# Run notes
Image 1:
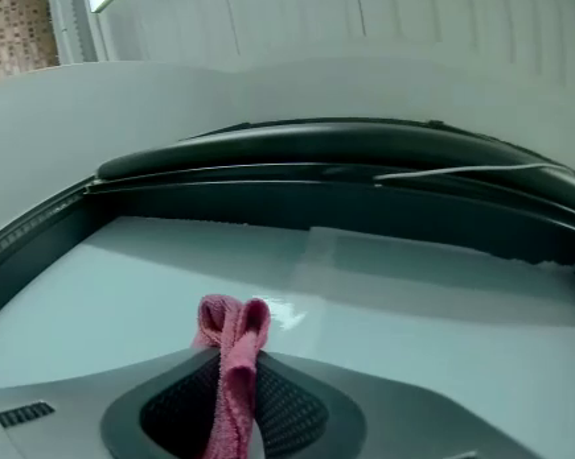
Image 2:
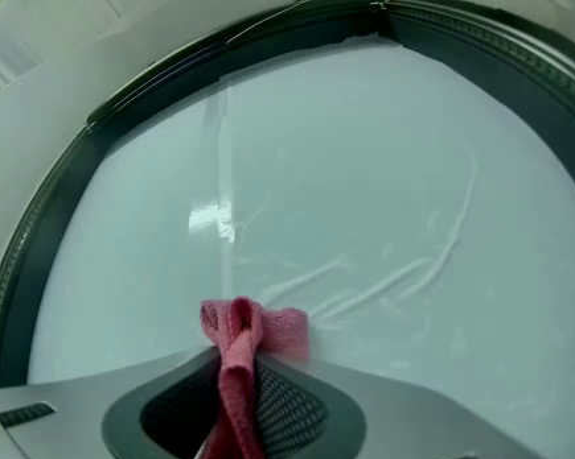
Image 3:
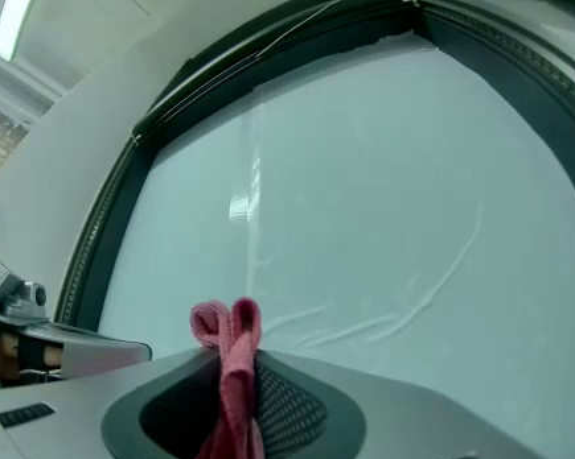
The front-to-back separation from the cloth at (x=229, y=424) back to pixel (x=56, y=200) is 23.1 cm.
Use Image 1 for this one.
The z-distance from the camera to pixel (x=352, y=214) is 21.8 cm.
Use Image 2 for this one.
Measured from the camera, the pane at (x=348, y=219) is 15.6 cm away.
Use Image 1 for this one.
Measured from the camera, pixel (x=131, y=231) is 26.3 cm away.
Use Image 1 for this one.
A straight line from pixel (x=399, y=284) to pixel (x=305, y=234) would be 11.2 cm long.
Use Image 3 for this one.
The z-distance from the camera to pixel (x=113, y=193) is 41.1 cm.
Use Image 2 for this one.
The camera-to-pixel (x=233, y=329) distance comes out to 9.3 cm.
